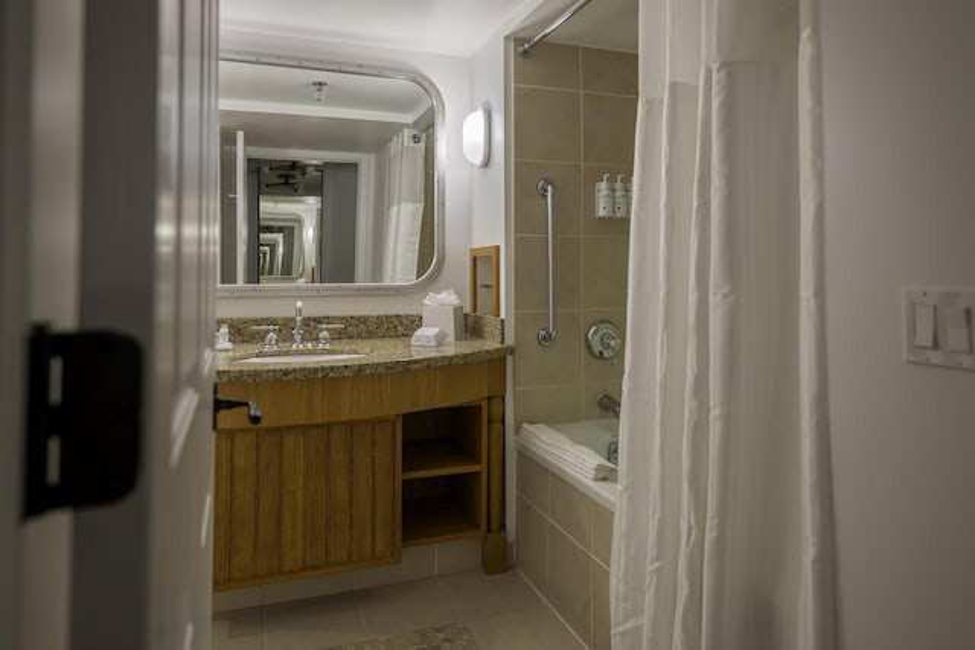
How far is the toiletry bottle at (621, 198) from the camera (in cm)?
264.6
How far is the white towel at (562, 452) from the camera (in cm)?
225.0
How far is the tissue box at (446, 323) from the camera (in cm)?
270.3
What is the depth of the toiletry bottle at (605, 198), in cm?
263.1
